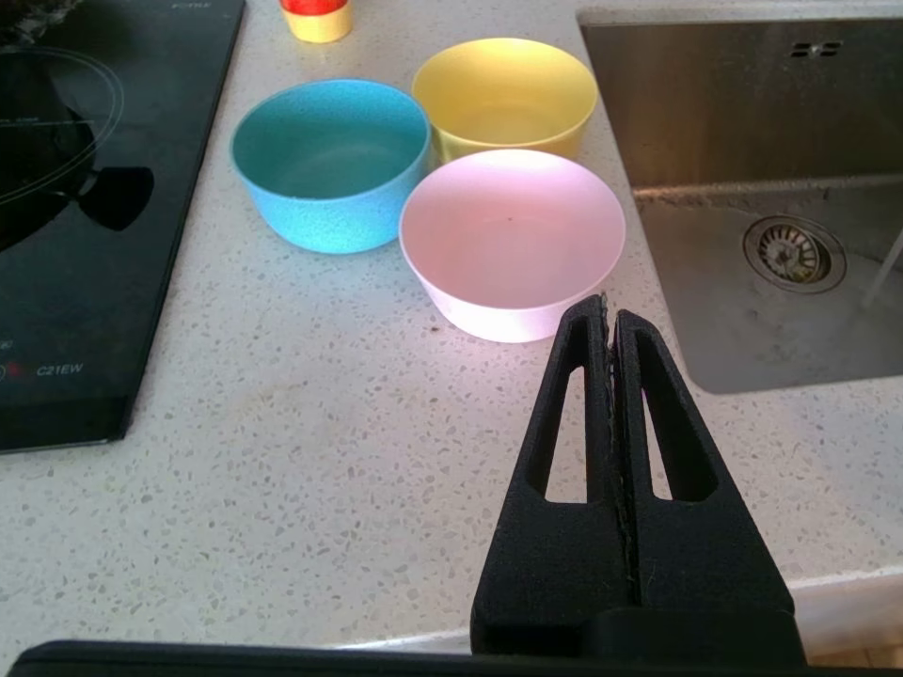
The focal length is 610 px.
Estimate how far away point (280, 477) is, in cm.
29.5
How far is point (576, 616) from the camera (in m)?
0.071
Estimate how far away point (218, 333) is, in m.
0.341
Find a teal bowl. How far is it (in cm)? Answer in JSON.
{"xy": [331, 160], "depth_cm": 40.8}
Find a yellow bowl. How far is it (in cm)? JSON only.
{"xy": [503, 94], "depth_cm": 45.0}
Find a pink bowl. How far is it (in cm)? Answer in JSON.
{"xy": [513, 239], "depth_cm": 37.3}
